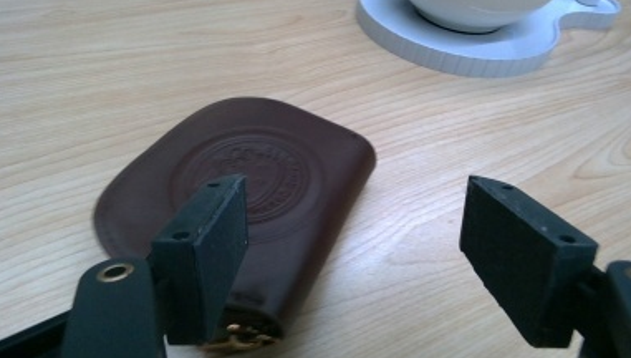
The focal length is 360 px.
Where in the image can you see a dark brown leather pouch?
[252,179]

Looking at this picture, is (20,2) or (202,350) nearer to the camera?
(202,350)

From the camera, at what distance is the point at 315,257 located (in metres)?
0.13

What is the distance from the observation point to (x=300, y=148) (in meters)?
0.16

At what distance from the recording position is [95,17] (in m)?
0.28

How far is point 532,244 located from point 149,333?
0.234 feet

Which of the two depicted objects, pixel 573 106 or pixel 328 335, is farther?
pixel 573 106

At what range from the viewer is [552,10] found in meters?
0.32

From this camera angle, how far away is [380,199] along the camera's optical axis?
0.18 meters

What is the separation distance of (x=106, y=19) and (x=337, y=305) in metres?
0.28

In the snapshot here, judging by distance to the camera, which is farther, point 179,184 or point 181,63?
point 181,63

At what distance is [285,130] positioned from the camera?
167 mm

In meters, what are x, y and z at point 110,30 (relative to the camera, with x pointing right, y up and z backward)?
(-0.152, 0.110, -0.267)

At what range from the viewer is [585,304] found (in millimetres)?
65

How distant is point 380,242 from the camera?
0.543ft

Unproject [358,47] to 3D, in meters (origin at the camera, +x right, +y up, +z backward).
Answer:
(0.034, 0.102, -0.278)

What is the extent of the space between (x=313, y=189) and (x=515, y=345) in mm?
101

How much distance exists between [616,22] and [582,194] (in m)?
0.27
